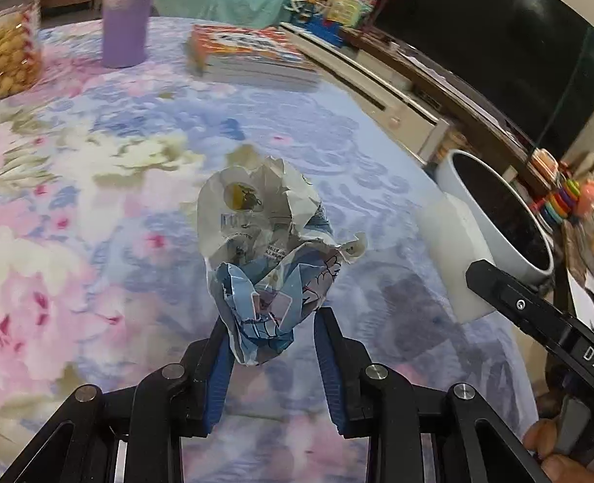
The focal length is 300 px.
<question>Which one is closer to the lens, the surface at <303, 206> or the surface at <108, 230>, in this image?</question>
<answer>the surface at <303, 206></answer>
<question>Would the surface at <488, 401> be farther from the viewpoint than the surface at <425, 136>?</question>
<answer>no</answer>
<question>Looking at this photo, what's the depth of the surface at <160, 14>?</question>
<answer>around 1.454 metres</answer>
